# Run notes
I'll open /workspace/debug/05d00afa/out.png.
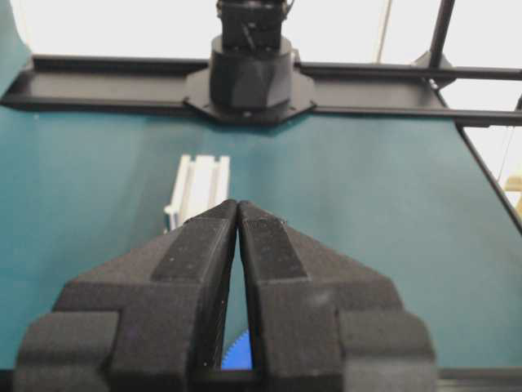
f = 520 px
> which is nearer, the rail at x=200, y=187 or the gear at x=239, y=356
gear
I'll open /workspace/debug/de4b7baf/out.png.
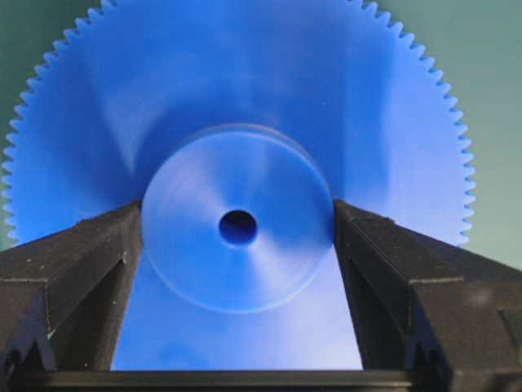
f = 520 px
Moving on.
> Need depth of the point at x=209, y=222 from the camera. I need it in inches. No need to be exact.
6
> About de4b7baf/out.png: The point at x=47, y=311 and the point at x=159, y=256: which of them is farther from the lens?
point at x=159, y=256
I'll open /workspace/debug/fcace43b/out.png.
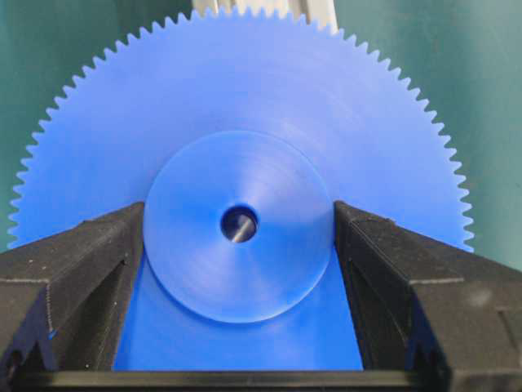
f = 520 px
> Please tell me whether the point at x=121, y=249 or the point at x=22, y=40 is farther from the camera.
point at x=22, y=40
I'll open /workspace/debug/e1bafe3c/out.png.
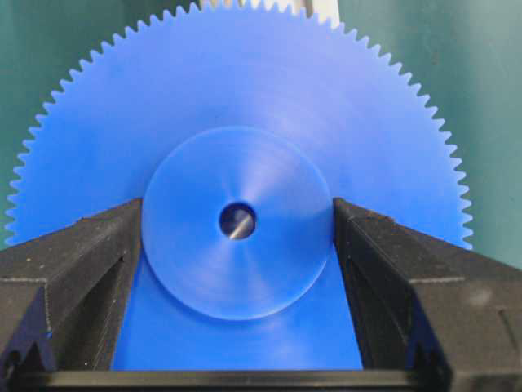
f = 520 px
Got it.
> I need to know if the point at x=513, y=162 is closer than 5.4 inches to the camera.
No.
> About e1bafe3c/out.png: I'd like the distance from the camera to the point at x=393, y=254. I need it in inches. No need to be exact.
4
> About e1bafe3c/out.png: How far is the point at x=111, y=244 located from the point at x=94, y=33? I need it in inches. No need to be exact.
6
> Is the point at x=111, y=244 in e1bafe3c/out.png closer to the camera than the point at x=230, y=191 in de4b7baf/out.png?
Yes.
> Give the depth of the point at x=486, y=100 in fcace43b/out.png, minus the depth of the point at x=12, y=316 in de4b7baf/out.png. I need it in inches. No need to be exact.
6
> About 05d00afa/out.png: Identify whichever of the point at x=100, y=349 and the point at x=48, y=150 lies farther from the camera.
point at x=48, y=150
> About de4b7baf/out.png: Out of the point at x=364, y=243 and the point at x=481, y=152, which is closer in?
point at x=364, y=243
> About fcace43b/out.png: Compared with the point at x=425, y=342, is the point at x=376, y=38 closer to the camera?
No.
